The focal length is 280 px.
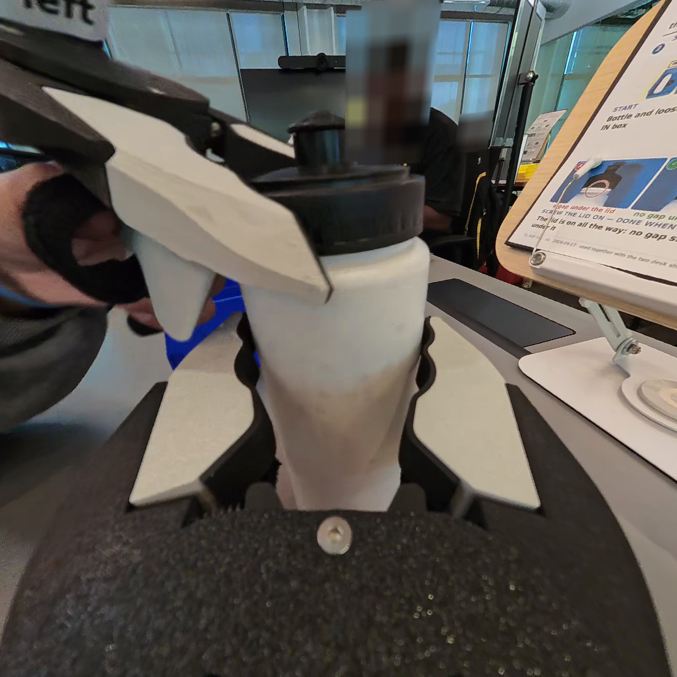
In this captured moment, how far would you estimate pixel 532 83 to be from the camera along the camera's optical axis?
758mm

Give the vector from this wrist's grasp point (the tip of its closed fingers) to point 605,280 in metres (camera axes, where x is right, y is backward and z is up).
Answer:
(0.183, -0.051, 0.029)

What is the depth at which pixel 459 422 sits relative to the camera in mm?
75

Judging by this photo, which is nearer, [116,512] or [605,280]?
[116,512]

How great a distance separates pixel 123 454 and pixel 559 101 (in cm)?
742.6

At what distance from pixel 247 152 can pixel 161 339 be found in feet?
1.34

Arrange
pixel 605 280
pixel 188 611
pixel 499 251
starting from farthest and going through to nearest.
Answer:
pixel 499 251 > pixel 605 280 > pixel 188 611

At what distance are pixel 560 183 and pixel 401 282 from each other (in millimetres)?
276

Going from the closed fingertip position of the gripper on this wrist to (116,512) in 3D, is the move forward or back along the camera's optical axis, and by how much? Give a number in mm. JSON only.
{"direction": "back", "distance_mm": 88}

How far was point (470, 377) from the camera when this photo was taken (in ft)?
0.29

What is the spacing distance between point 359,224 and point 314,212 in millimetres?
12

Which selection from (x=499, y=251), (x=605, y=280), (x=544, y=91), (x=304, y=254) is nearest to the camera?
(x=304, y=254)

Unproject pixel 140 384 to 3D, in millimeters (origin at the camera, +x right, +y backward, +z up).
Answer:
(-243, -349, -57)

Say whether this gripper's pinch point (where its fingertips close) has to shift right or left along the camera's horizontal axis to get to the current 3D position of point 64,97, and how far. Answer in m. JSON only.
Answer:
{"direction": "left", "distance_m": 0.072}

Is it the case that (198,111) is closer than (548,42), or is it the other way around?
(198,111)

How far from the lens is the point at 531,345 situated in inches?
14.37

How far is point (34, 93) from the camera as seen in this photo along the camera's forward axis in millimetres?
69

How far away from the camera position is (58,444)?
0.28 meters

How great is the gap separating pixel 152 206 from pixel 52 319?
0.567ft

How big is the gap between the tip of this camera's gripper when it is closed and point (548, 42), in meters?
6.89

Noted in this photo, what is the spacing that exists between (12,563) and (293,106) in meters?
4.05

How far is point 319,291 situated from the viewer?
6.9 cm

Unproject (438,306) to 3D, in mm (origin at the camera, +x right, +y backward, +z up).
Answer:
(170, -484, 55)

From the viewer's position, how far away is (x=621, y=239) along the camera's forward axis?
20.5cm

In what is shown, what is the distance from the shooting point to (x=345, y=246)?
0.08m

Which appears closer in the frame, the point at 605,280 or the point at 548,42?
the point at 605,280

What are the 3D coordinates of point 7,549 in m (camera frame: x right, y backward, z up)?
(-0.228, -0.196, -0.146)
